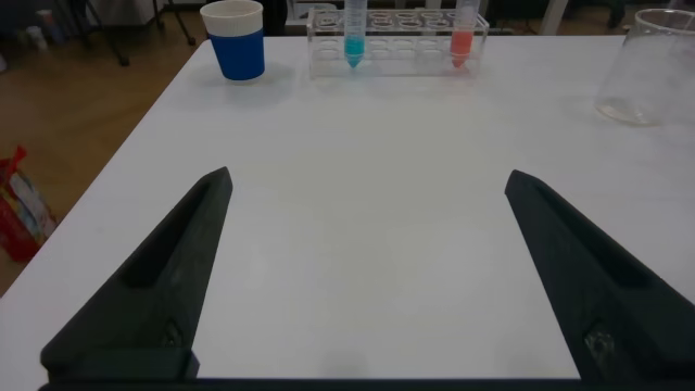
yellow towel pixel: No yellow towel in this image
depth reading for the surface at x=248, y=92: 46.4 centimetres
